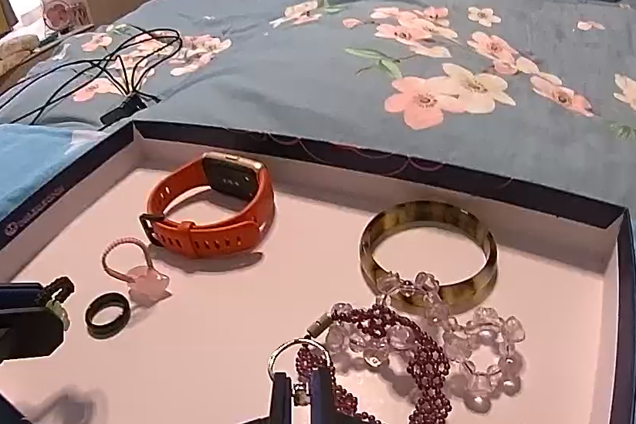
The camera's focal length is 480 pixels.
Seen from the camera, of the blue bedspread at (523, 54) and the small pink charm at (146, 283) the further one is the blue bedspread.
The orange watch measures 0.07 m across.
